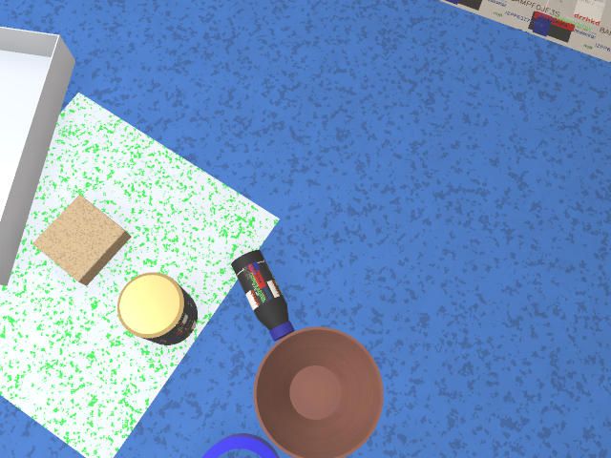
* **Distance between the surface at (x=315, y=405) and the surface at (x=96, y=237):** 13.9 inches
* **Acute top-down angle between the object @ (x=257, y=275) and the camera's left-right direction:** 63 deg
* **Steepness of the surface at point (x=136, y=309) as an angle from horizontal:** 0 deg
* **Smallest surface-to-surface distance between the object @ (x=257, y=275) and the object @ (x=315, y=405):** 0.7 inches
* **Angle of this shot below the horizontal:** 73 deg
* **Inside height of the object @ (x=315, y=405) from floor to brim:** 2.6 inches
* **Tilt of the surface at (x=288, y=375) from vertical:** 34 deg
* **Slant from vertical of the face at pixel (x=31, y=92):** 90 deg
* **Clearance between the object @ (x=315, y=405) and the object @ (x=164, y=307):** 4.0 inches
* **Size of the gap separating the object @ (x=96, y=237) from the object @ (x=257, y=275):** 5.7 inches
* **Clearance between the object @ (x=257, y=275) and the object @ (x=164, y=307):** 2.5 inches
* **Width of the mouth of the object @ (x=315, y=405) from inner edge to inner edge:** 5.6 inches
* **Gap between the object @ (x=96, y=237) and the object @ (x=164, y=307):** 3.0 inches
